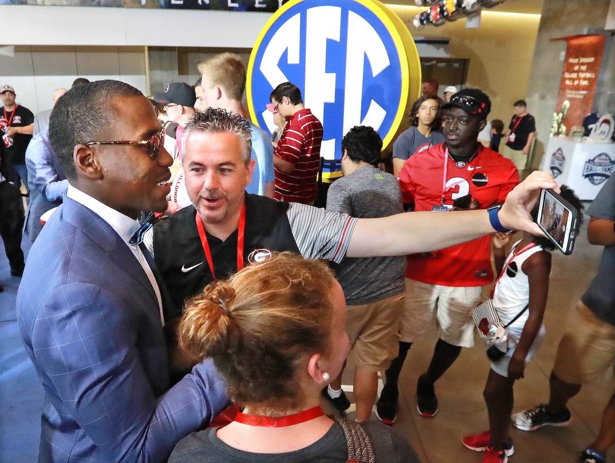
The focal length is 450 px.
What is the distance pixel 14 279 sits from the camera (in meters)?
4.59

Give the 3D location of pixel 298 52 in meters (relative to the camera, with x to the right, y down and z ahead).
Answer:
(-0.05, -1.04, 2.64)

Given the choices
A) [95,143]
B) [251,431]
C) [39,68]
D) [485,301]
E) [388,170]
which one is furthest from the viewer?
[39,68]

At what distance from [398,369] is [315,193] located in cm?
145

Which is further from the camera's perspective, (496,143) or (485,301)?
(496,143)

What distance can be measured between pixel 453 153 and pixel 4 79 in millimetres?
8495

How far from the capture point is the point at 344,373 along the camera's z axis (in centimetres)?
324

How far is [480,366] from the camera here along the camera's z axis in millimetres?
3293

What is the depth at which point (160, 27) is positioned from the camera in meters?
7.45

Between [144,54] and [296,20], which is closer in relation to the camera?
[296,20]

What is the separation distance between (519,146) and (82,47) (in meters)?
8.48

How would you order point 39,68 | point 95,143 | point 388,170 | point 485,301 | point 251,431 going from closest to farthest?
point 251,431 → point 95,143 → point 485,301 → point 388,170 → point 39,68

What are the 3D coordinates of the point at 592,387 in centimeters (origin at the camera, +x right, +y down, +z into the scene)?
(194, 106, 308)

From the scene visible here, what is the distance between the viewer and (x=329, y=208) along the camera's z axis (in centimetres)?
239

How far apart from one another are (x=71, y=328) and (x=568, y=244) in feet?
3.54

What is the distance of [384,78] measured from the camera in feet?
7.65

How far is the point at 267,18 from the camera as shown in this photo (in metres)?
7.59

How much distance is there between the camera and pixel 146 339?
39.4 inches

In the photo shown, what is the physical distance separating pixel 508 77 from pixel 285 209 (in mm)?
11476

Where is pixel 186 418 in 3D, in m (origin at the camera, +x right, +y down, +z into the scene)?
(-0.26, 0.39, 0.96)

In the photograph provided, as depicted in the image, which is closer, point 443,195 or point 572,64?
point 443,195

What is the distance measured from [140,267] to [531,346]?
184 cm

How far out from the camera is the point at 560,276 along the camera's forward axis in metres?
4.91
